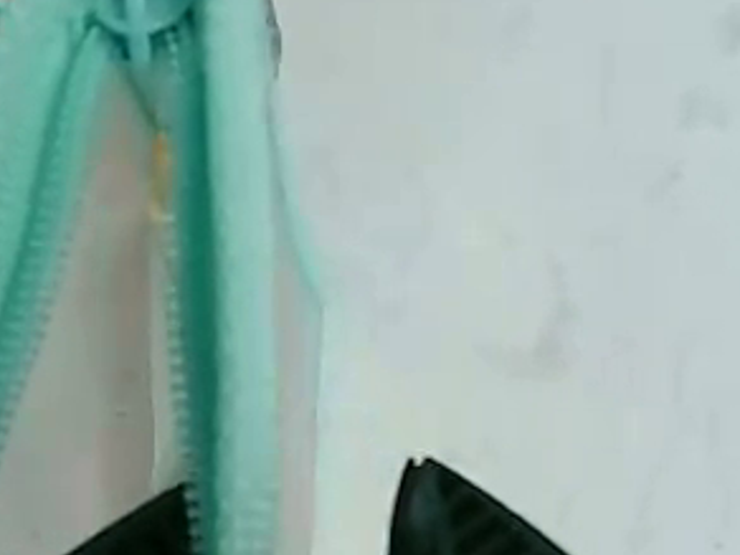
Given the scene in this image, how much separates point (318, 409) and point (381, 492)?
1.09 inches

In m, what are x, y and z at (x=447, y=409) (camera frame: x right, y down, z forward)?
(0.020, 0.035, 0.307)

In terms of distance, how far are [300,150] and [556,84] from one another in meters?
0.07

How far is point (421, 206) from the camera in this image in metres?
0.32

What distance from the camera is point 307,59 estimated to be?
12.83 inches

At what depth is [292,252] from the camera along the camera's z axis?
312 millimetres

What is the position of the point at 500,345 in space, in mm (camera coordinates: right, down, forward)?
(35, 18, 310)

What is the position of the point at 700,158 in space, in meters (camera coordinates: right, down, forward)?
(0.089, -0.032, 0.321)

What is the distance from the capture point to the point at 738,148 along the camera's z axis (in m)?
0.32

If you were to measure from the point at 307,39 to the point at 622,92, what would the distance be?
3.47 inches

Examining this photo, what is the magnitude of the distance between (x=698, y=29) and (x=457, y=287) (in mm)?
99

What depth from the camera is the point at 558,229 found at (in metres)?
0.32

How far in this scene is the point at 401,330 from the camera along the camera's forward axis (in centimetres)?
31.1

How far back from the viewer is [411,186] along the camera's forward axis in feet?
1.04

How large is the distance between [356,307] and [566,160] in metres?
0.07

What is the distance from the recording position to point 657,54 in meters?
0.33

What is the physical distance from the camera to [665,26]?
32.8 centimetres

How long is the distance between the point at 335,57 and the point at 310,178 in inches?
1.42
